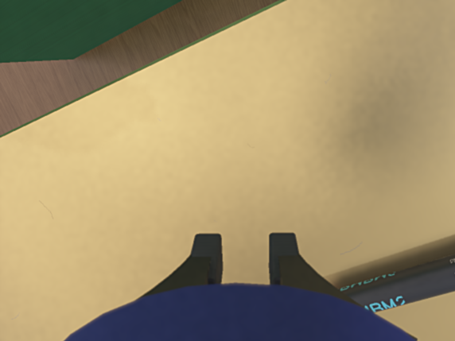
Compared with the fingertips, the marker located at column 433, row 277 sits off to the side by 99 millimeters right.
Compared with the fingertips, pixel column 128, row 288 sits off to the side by 92 millimeters left.
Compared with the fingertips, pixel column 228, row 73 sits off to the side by 11 millimeters left.
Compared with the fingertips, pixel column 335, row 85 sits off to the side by 47 millimeters right.
